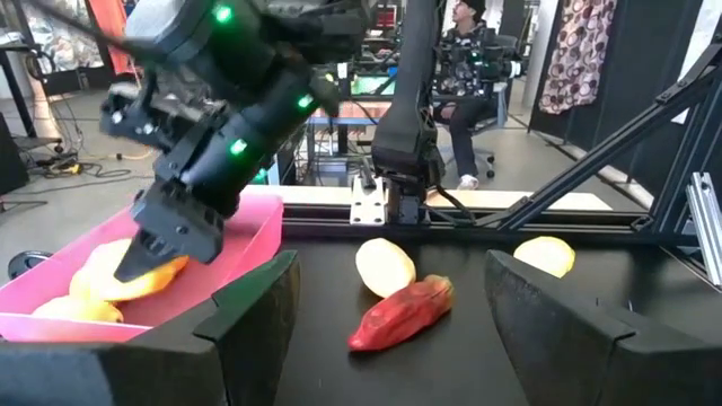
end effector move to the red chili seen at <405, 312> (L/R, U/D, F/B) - 1.1 inches right, 6.1 inches down, 7.5 inches forward
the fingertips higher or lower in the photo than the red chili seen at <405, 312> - higher
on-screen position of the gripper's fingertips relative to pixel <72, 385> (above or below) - above
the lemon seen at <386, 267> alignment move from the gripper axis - 0.5 inches right, 5.5 inches down
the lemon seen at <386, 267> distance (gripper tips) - 11.3 inches
